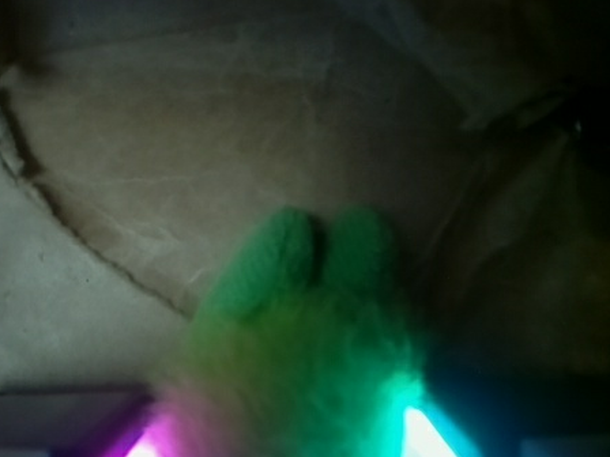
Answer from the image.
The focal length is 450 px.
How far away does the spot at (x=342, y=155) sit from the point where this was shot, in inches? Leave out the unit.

2.9

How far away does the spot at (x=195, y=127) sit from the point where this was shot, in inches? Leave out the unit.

2.8

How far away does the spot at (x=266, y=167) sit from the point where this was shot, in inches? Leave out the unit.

2.8

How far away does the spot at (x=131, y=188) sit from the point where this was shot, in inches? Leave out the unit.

2.7

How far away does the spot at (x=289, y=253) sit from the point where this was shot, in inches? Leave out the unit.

2.6

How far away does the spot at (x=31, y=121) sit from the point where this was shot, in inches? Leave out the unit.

2.7

